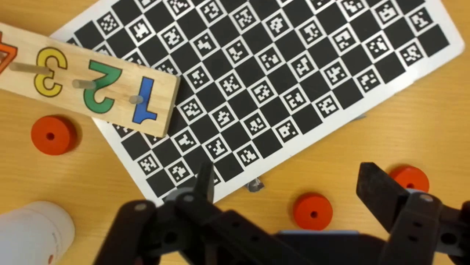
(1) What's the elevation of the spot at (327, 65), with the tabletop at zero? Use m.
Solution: 0.016 m.
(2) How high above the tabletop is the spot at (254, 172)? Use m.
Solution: 0.020 m.
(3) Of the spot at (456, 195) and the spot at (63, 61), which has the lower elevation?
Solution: The spot at (456, 195).
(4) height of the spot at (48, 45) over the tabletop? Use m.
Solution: 0.020 m.
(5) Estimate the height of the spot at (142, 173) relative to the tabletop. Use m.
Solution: 0.016 m.
